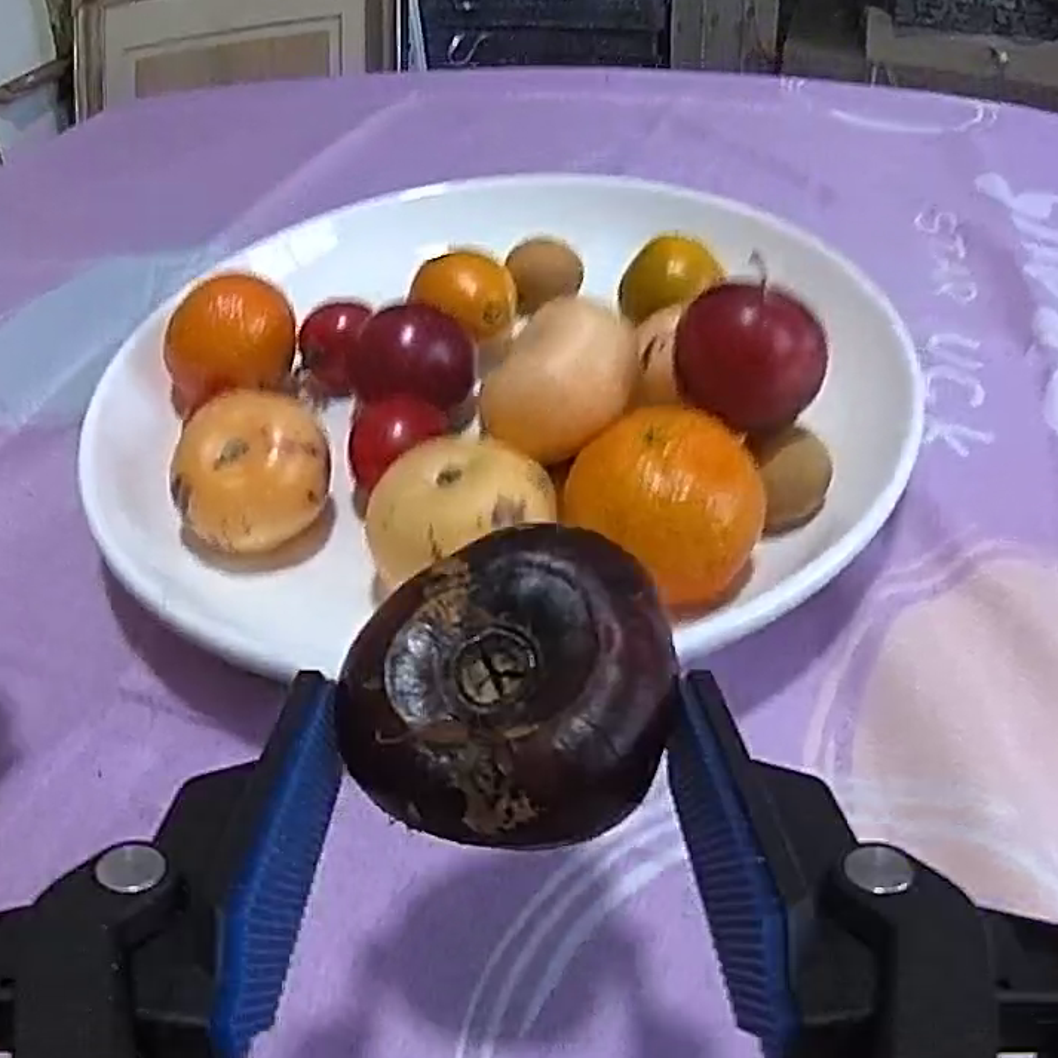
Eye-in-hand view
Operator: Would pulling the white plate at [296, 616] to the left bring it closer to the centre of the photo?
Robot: no
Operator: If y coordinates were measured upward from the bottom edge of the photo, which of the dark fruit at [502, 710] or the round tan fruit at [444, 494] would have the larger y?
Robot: the round tan fruit
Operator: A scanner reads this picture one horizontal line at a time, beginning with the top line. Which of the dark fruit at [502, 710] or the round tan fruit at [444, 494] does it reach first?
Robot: the round tan fruit
